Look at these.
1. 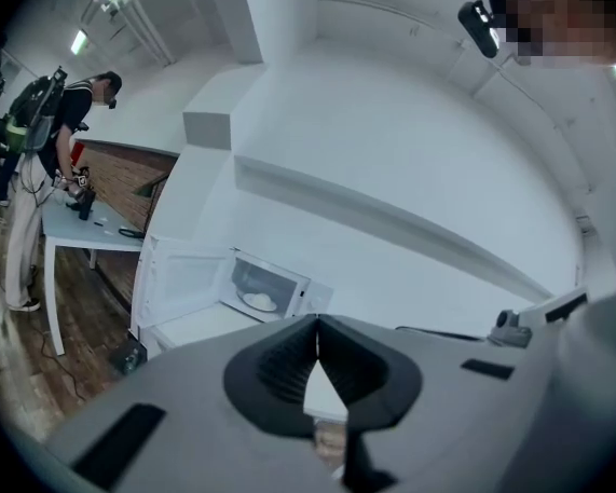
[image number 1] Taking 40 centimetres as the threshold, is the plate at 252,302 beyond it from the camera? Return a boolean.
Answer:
true
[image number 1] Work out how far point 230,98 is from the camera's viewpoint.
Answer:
around 67.5 centimetres
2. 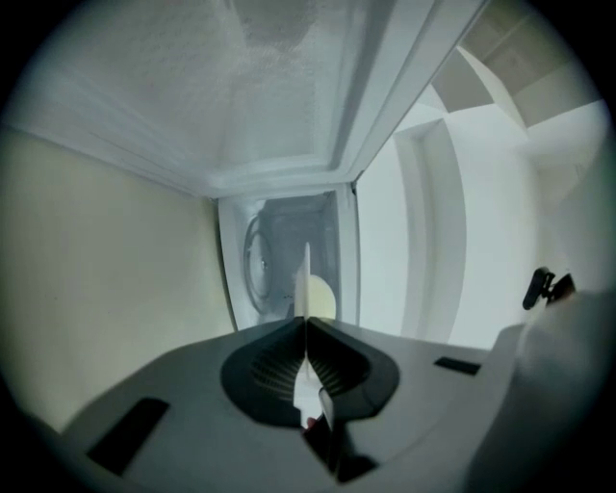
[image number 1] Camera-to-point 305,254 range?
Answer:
around 93.6 centimetres
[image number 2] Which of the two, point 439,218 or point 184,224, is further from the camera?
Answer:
point 439,218
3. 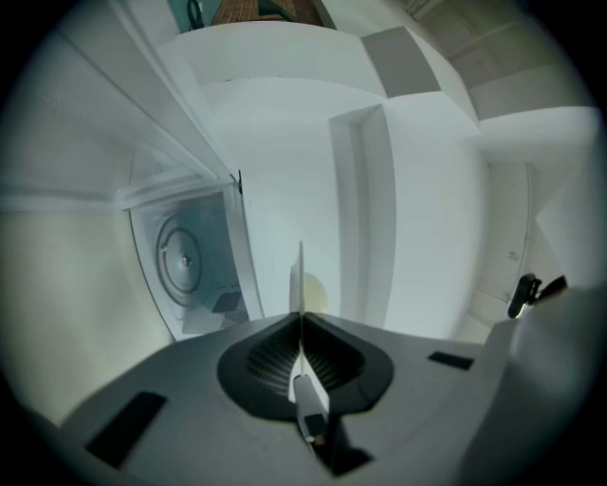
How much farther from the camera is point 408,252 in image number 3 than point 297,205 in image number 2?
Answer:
6.7 centimetres
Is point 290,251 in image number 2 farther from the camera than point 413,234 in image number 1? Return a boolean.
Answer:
false
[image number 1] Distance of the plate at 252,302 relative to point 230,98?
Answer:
around 108.9 centimetres
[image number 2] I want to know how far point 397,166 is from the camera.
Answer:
around 49.0 centimetres
